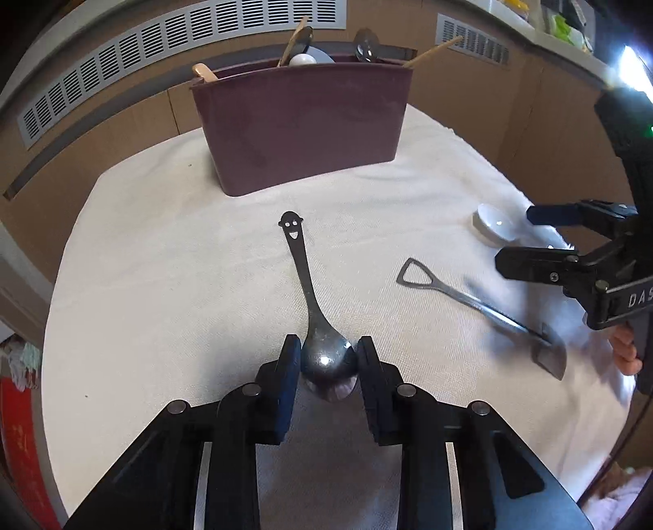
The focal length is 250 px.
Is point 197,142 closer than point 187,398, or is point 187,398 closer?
point 187,398

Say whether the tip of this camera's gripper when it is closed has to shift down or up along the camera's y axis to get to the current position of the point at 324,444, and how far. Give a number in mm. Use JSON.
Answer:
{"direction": "down", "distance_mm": 45}

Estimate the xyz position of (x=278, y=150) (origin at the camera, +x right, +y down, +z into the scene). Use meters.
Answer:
(-0.039, -0.101, 0.182)

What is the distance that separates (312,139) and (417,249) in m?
0.12

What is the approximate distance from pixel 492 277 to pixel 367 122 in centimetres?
16.4

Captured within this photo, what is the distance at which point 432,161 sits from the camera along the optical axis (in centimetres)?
23.8

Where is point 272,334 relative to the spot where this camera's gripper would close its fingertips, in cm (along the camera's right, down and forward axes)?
(-3.0, -0.3, 0.2)

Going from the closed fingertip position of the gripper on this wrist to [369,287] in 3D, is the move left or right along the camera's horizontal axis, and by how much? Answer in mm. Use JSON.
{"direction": "right", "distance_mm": 26}

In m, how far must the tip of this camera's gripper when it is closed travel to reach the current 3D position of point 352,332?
0.01

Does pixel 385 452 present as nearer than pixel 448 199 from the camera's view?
Yes

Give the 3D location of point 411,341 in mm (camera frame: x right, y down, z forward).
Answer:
(47, 37, 131)

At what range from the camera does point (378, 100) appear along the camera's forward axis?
0.17m

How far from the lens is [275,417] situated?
0.224 ft

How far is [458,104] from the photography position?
43.4 cm

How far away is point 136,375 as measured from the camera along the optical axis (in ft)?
0.37

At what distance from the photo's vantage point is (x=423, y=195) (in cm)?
20.4

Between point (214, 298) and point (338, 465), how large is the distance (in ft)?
0.39

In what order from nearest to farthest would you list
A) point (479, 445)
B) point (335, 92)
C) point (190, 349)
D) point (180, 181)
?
point (479, 445), point (190, 349), point (335, 92), point (180, 181)

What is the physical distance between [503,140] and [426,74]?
0.42 meters

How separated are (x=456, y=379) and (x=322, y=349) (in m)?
0.08

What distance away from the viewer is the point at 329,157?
20.7 centimetres

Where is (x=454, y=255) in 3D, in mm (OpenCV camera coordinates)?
(91, -14, 165)

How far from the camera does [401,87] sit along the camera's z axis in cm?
16.7

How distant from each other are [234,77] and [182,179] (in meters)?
0.14

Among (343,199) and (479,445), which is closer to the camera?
(479,445)

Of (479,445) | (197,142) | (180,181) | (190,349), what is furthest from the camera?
(197,142)

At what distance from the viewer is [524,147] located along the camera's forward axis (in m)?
0.51
